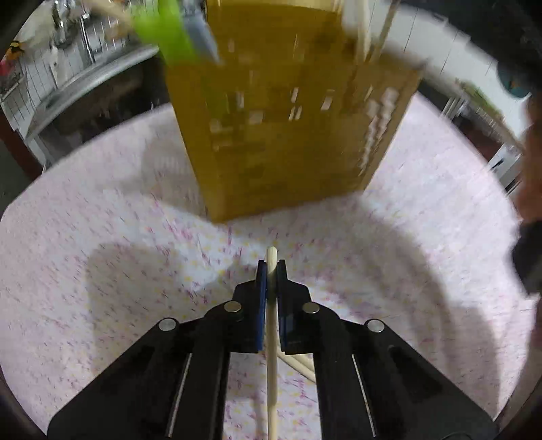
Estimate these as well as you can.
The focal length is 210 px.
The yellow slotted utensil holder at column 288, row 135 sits 11.2 cm from the camera.
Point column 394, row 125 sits 12.4 cm from the camera.
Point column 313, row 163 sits 13.9 cm from the camera.
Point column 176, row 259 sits 15.8 cm from the camera.
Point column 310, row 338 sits 6.7 cm from the camera.
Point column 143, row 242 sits 16.2 cm from the camera.
